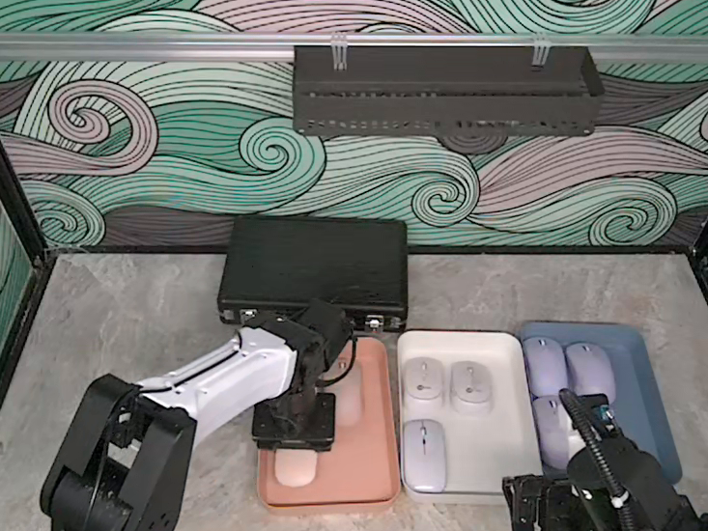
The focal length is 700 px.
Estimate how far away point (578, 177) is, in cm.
118.3
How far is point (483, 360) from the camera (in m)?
1.09
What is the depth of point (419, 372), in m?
1.04
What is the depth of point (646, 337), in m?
1.11
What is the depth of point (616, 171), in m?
1.17
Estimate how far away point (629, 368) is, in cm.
107.9
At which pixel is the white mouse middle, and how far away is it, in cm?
(424, 377), 103.7 cm
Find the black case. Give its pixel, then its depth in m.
(369, 262), 1.130 m
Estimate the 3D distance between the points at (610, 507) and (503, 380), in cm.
53.5
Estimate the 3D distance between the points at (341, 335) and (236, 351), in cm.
20.4
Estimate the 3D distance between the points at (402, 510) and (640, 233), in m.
0.69
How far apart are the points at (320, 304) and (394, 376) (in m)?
0.24
